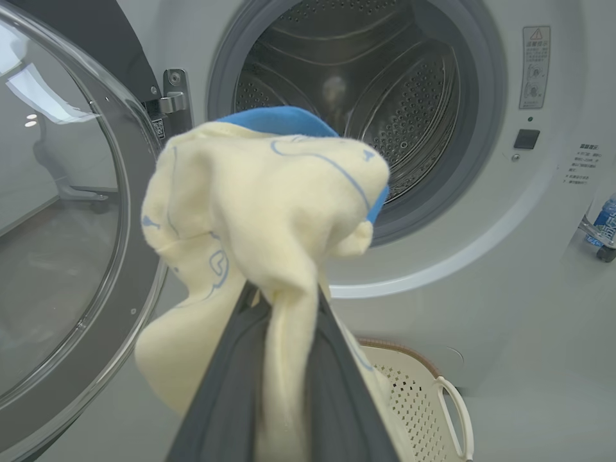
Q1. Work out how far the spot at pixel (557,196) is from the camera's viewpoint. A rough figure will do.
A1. 15in

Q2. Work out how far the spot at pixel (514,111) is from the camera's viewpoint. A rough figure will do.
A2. 14in

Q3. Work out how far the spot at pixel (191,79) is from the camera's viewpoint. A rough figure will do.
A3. 13in

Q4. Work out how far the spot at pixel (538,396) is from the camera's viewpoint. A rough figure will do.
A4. 24in

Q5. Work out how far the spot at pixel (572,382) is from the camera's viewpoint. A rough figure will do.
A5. 25in

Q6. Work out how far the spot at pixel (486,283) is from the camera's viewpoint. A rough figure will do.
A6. 18in

